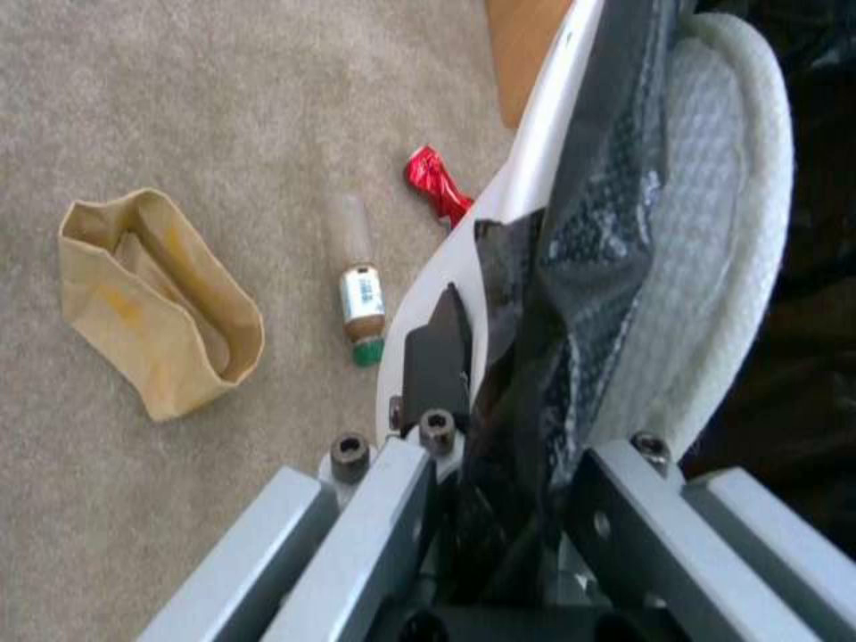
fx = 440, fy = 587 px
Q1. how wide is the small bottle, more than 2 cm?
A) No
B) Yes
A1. B)

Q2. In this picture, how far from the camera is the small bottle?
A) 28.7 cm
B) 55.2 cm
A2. B)

